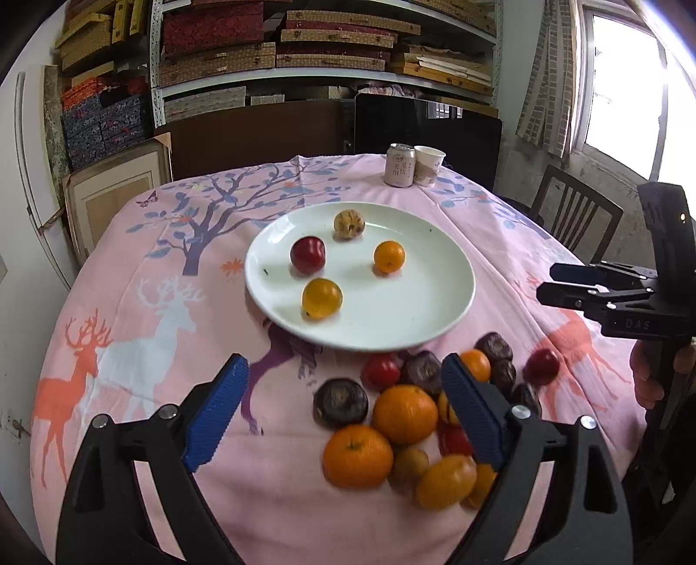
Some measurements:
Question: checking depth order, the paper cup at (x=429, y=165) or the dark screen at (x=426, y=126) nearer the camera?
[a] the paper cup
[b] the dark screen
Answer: [a]

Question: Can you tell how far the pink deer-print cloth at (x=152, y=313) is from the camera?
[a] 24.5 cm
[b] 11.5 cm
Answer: [a]

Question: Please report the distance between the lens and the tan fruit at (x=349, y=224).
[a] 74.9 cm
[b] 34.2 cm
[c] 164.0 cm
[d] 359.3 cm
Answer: [b]

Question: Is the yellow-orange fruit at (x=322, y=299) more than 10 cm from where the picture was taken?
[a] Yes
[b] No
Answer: [a]

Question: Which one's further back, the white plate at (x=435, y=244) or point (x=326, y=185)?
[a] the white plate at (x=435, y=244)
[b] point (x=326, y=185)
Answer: [b]

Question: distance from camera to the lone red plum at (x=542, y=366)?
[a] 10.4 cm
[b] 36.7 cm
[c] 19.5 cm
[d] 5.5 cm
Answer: [c]

